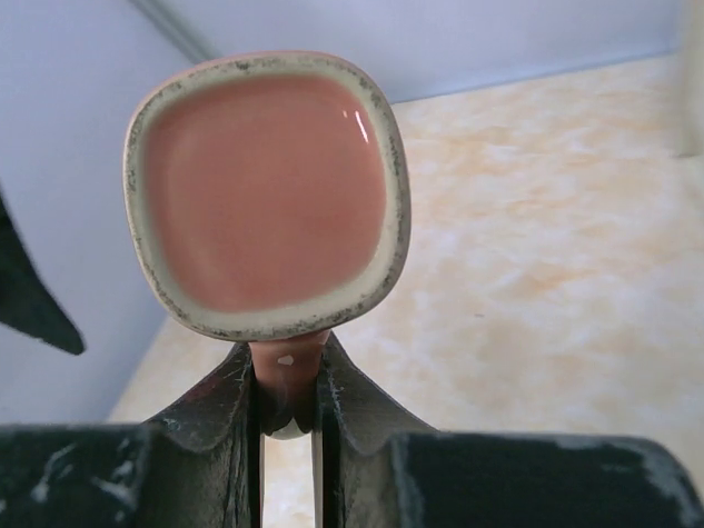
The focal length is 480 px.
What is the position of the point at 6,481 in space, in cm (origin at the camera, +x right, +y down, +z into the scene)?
(-2.3, 1.5, 3.0)

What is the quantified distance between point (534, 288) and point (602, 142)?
0.158 m

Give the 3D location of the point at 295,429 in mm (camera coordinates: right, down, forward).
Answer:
(-13, 37, 107)

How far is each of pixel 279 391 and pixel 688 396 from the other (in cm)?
32.7

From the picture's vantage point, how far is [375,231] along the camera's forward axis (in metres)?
0.078

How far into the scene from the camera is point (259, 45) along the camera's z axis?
29.81 inches

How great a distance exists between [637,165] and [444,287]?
0.195m

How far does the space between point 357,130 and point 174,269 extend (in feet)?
0.120

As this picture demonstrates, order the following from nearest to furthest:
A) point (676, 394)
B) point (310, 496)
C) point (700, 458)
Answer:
point (700, 458), point (676, 394), point (310, 496)

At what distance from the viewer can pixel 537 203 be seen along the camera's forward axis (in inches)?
18.66

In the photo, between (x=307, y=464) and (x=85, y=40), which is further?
(x=85, y=40)

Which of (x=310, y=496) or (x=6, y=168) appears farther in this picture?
(x=6, y=168)

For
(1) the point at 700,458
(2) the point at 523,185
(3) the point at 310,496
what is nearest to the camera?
(1) the point at 700,458

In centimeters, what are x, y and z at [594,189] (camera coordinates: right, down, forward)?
(21.3, -6.6, 44.6)

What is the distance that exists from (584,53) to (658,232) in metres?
0.240

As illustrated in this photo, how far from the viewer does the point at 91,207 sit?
2.329ft

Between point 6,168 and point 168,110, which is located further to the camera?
point 6,168

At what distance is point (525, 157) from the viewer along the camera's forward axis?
1.682ft

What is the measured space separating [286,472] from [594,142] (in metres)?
0.435

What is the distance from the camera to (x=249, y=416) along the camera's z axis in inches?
3.06

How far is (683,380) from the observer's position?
1.091 feet

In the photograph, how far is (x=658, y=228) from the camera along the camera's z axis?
39.5cm

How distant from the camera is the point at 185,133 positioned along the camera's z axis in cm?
7.0
